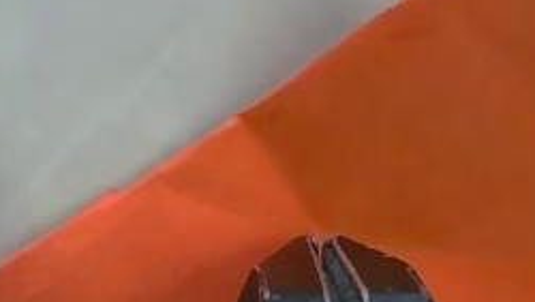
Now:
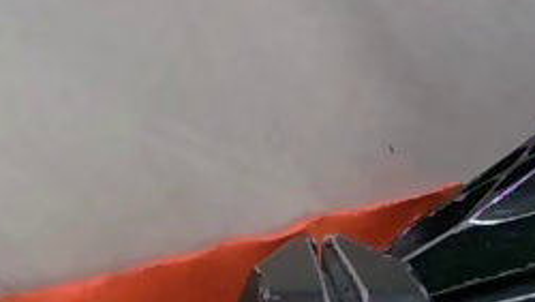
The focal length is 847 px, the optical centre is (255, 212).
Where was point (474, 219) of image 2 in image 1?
moved
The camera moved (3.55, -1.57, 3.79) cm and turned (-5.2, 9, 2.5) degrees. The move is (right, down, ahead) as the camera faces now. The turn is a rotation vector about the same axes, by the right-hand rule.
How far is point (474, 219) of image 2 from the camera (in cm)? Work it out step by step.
Same point in image 1: it moved, so can't triangulate
Depth ≈ 10.5 cm
